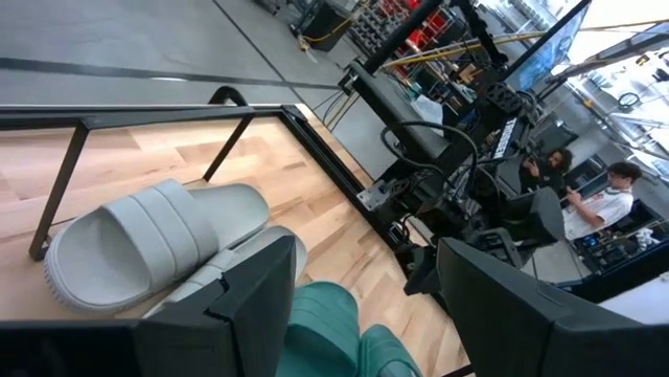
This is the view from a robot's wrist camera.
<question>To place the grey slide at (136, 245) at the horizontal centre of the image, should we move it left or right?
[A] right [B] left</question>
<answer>A</answer>
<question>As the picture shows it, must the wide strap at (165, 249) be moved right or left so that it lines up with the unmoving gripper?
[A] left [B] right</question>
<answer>B</answer>
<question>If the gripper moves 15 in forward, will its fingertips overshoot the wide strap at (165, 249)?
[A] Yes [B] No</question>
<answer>A</answer>
